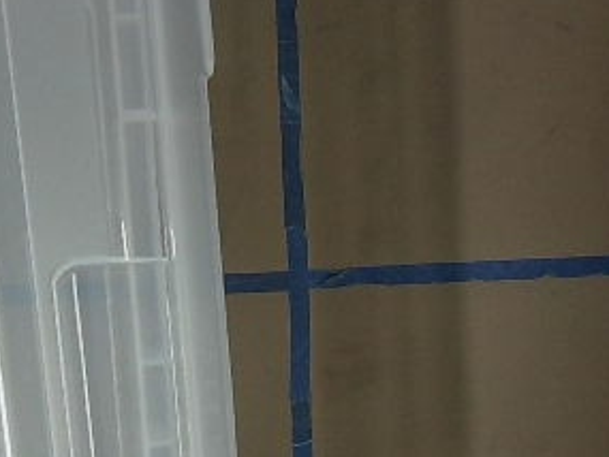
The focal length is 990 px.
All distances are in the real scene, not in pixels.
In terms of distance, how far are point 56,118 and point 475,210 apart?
203mm

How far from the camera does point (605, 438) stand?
1.664ft

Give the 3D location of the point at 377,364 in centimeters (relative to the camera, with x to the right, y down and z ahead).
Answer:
(3.6, 6.8, 49.7)

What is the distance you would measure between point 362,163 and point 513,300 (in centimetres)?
10.1

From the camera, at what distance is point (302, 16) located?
1.572 feet

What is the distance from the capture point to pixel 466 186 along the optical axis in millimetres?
491

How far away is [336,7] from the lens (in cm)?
48.0

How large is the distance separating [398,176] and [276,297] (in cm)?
8.3

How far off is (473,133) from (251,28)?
0.383 feet

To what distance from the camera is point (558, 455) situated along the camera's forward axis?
50.7 cm

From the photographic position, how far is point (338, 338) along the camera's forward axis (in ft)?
1.622

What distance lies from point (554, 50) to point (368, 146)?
97 mm

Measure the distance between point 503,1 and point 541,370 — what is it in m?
0.179

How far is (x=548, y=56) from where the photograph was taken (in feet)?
1.600

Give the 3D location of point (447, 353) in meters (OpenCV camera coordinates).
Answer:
(0.071, 0.062, 0.498)

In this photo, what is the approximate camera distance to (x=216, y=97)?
480mm

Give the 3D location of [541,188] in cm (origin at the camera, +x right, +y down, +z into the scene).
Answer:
(11.4, -1.8, 49.4)

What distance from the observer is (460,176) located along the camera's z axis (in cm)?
49.0
